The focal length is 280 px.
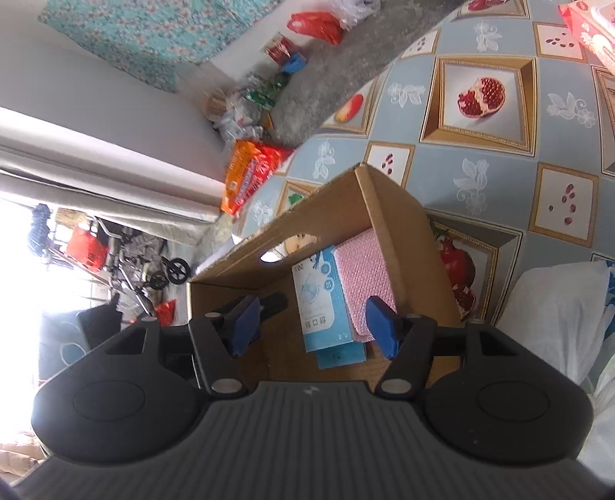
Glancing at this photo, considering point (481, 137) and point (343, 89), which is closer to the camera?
point (481, 137)

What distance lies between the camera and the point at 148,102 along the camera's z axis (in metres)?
1.279

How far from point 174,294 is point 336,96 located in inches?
64.69

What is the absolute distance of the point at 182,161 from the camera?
1310 mm

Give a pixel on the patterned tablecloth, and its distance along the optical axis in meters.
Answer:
(500,172), 0.233 meters

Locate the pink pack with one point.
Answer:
[363,269]

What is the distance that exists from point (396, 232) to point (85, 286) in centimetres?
258.2

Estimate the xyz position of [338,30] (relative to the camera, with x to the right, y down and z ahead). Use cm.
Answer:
(13.9, -103.0, 118.9)

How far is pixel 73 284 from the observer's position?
68.80 inches

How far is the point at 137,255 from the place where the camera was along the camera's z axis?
1.563 metres

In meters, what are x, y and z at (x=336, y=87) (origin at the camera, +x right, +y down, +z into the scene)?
(0.112, -0.643, 1.145)

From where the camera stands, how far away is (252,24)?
119.5cm

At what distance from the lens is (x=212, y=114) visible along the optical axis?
1.520 metres

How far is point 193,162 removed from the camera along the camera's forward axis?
136.9 centimetres

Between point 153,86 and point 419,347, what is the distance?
1.828m

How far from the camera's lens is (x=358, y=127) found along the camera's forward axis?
1.218ft

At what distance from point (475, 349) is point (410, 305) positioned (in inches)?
3.79

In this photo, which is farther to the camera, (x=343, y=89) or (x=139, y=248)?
(x=139, y=248)

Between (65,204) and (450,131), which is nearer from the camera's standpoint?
(450,131)
